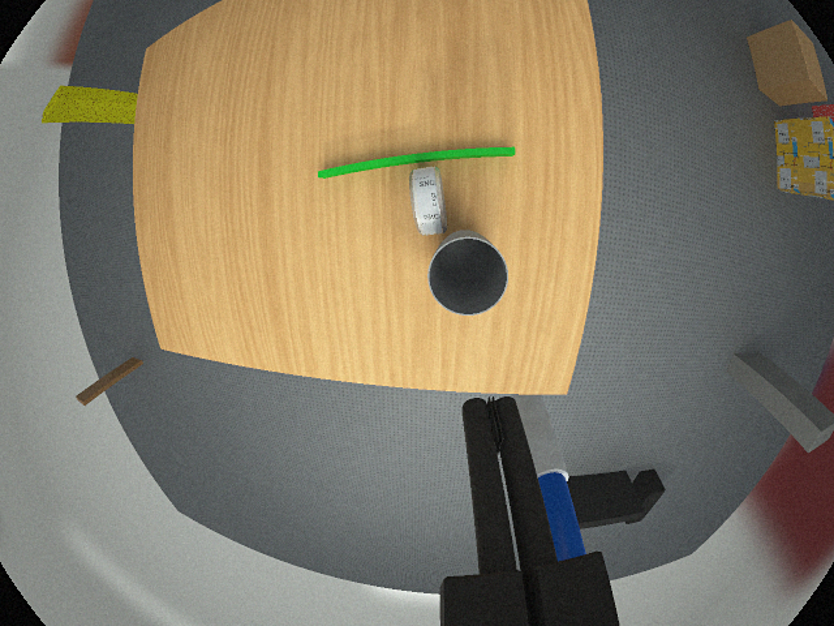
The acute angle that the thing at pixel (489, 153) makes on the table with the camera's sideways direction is 6°.
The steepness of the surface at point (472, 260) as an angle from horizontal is 0°.
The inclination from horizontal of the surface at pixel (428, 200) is 0°.
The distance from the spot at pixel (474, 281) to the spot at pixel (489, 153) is 0.18 m.
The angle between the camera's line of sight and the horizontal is 68°.
